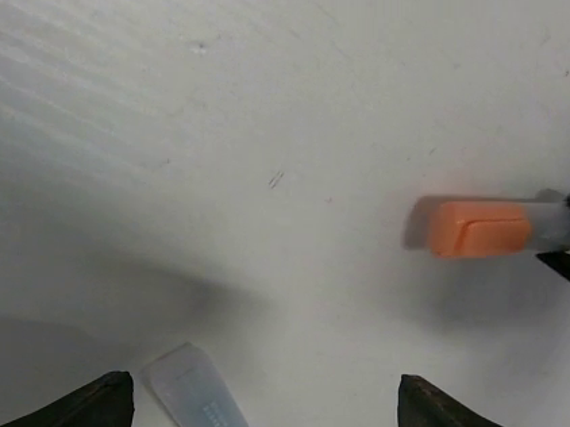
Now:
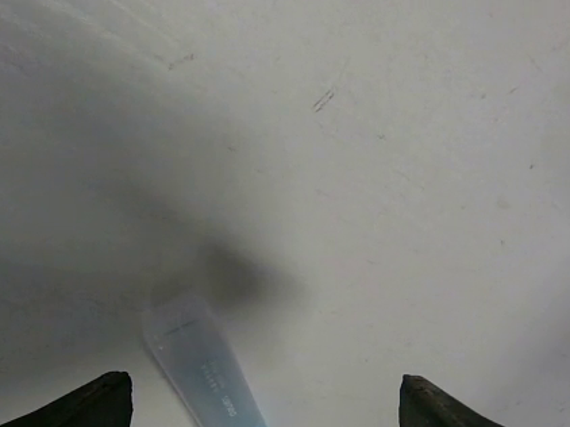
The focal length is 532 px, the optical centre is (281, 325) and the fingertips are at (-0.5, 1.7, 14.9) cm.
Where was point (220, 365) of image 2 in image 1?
[220, 404]
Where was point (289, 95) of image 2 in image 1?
[248, 177]
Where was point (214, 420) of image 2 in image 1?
out of view
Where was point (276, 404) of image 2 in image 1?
out of view
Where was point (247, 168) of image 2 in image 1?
[220, 233]
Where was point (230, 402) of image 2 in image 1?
out of view
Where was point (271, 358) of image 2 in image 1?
[264, 392]
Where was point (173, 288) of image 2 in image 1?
[171, 341]
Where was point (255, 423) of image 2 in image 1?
out of view
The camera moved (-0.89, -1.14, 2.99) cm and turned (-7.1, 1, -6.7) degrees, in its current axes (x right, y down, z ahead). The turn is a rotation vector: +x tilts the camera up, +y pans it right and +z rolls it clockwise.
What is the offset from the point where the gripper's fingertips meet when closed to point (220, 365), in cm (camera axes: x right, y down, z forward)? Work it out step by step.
In image 1: (220, 404)
Lens distortion: small
With the camera's turn undone = (220, 404) rotated by (7.1, -1, 6.7) degrees = (206, 330)
Shift in y = 330 - 365 = -35 px
Pixels from centre = 330 - 325 = 5 px
Depth = (focal length * move down - pixels from centre * move ahead) / shift = (532 * (-1.14) - 5 * 2.99) / (-35) = (-606.48 - 14.95) / (-35) = -621.43 / (-35) = 17.8 cm
Right of the camera = (x - centre x) * depth / focal length = (220 - 281) * 17.8 / 532 = -2.0 cm
Down from the camera = (y - centre y) * depth / focal length = (365 - 325) * 17.8 / 532 = 1.3 cm
From the fingertips = (right, down, depth) - fingertips = (-2.0, 1.3, 17.8) - (-0.5, 1.7, 14.9) = (-1.5, -0.4, 2.9) cm
Between the fingers? no
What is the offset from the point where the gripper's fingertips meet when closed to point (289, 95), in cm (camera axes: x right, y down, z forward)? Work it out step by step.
In image 1: (248, 177)
Lens distortion: small
With the camera's turn undone = (248, 177) rotated by (7.1, -1, 6.7) degrees = (259, 99)
Shift in x = 259 - 289 = -30 px
Pixels from centre = 259 - 281 = -22 px
Depth = (focal length * move right - pixels from centre * move ahead) / shift = (532 * (-0.89) - (-22) * 2.99) / (-30) = (-473.48 - (-65.78)) / (-30) = -407.7 / (-30) = 13.6 cm
Right of the camera = (x - centre x) * depth / focal length = (289 - 281) * 13.6 / 532 = 0.2 cm
Down from the camera = (y - centre y) * depth / focal length = (95 - 325) * 13.6 / 532 = -5.9 cm
From the fingertips = (right, down, depth) - fingertips = (0.2, -5.9, 13.6) - (-0.5, 1.7, 14.9) = (0.7, -7.6, -1.3) cm
Between the fingers? no
